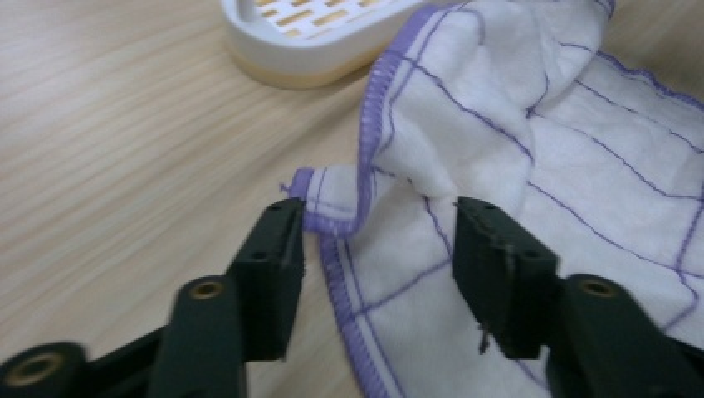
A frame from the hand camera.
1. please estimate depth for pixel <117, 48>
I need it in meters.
Roughly 0.17 meters
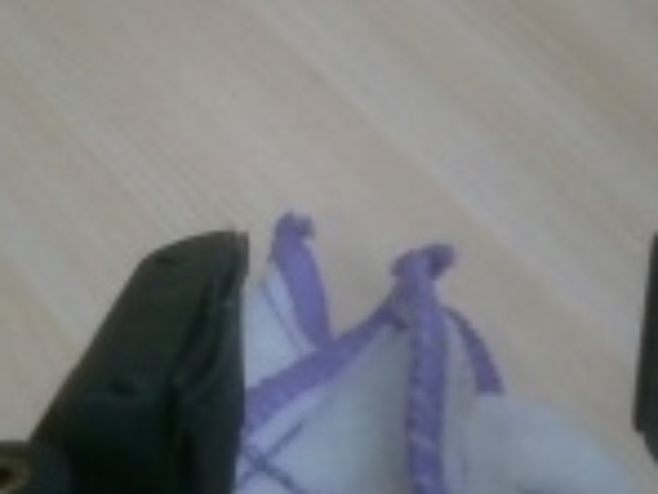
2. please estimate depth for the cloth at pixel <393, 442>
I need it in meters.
Roughly 0.18 meters
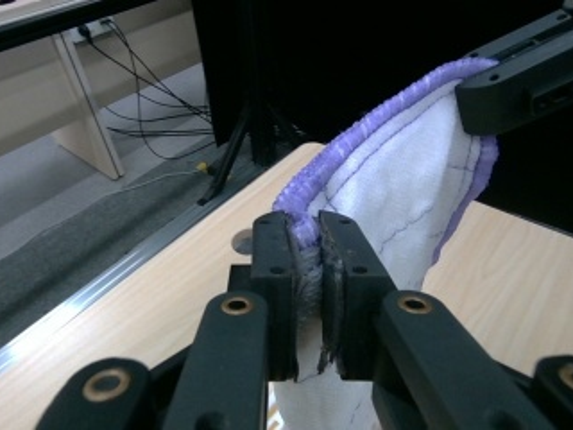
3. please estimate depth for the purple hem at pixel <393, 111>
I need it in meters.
Roughly 0.13 meters
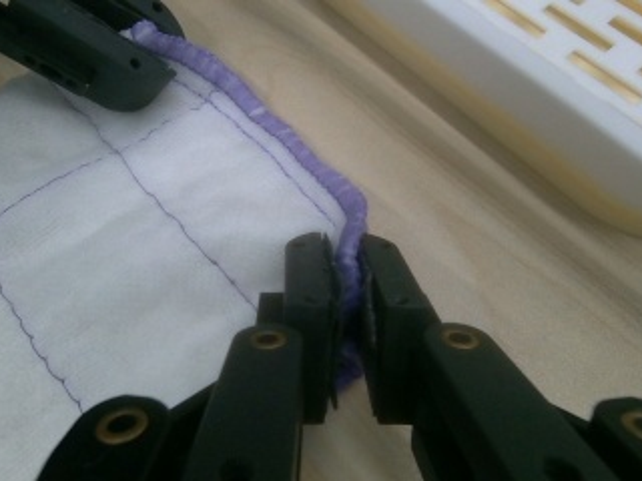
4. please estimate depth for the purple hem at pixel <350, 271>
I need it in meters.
Roughly 0.09 meters
